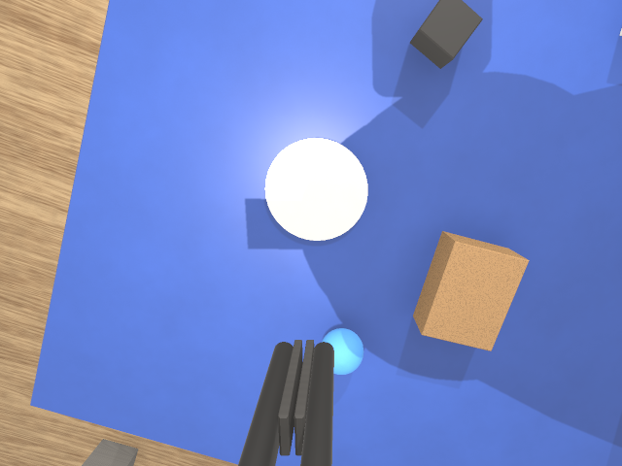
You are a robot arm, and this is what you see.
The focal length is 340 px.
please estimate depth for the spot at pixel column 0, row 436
Somewhere near 147.7 cm.
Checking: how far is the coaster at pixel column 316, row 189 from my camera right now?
About 31.2 cm.
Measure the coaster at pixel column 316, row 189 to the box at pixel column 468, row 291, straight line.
Straight line: 16.3 cm.
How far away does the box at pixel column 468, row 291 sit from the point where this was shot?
Approximately 28.8 cm.
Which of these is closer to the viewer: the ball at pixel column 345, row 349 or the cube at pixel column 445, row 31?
Should be the cube.
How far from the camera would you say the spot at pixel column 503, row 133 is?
29.0 cm from the camera.
